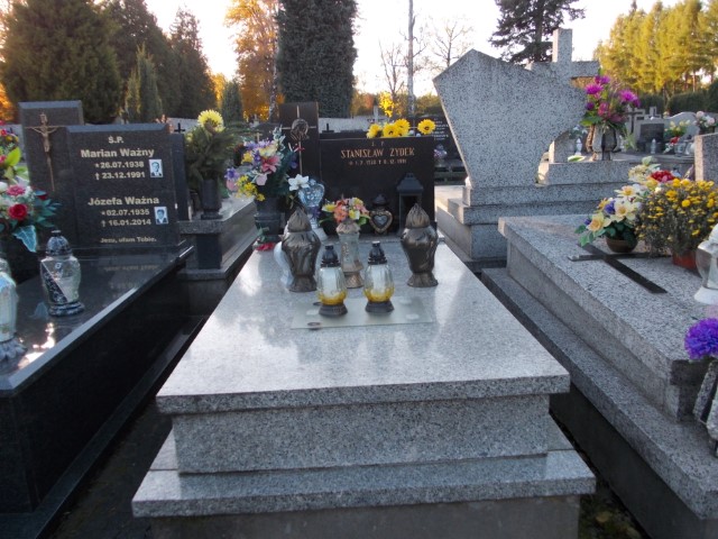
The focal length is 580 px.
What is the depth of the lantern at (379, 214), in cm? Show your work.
Opposite edges: (373, 199), (387, 231)
Actual span: about 18.2 cm
Span in pixels = sqrt((387 - 373)^2 + (231 - 199)^2) = 35 px
Depth = focal length * actual span / span in pixels = 580 * 18.2 / 35 = 301.6 cm
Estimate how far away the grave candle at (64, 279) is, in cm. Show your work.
Opposite edges: (57, 230), (64, 316)
Actual span: about 29.9 cm
Span in pixels = sqrt((64 - 57)^2 + (316 - 230)^2) = 86 px
Depth = focal length * actual span / span in pixels = 580 * 29.9 / 86 = 201.7 cm
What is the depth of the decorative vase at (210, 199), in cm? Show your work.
Opposite edges: (210, 178), (212, 219)
Actual span: about 25.9 cm
Span in pixels = sqrt((212 - 210)^2 + (219 - 178)^2) = 41 px
Depth = focal length * actual span / span in pixels = 580 * 25.9 / 41 = 366.4 cm
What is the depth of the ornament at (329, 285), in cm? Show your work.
Opposite edges: (328, 244), (334, 318)
Actual span: about 24.8 cm
Span in pixels = sqrt((334 - 328)^2 + (318 - 244)^2) = 74 px
Depth = focal length * actual span / span in pixels = 580 * 24.8 / 74 = 194.4 cm
